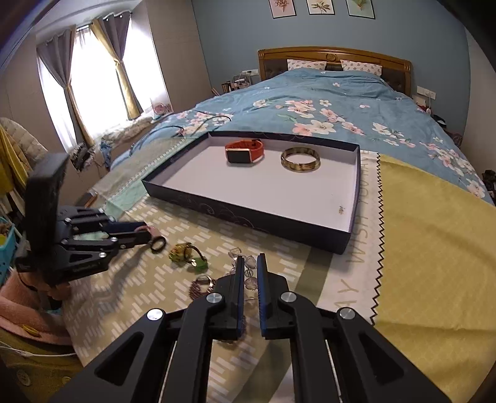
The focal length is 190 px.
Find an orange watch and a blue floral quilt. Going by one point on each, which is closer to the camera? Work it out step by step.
Orange watch: pixel (243, 151), depth: about 28.7 cm
Blue floral quilt: pixel (352, 107), depth: about 76.0 cm
Comparison: 28.7 < 76.0
Closer: orange watch
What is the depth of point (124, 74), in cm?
151.6
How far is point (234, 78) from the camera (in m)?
2.18
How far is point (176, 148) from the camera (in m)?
0.42
